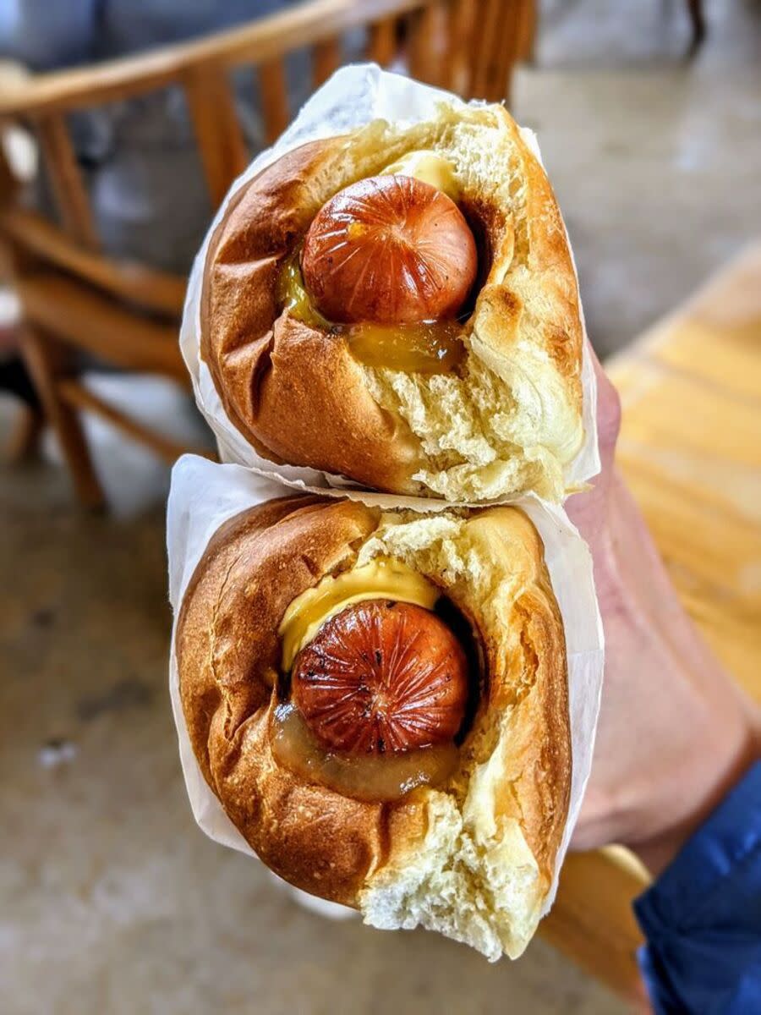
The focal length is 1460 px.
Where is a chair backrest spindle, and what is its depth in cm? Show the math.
Position in the image: (215, 128)
Endpoints: (205, 66), (221, 199)
Apparent size = sqrt((221 - 205)**2 + (199 - 66)**2) = 134 px
True size ~ 16.9 cm
Depth = focal length * true size / apparent size = 1460 * 16.9 / 134 = 184.1 cm
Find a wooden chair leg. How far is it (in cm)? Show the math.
Position in the image: (62, 413)
Endpoints: (27, 326), (95, 507)
Apparent size = sqrt((95 - 27)**2 + (507 - 326)**2) = 193 px
True size ~ 33.8 cm
Depth = focal length * true size / apparent size = 1460 * 33.8 / 193 = 255.7 cm
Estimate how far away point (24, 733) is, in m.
2.269
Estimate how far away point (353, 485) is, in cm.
101.3
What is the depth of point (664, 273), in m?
3.420
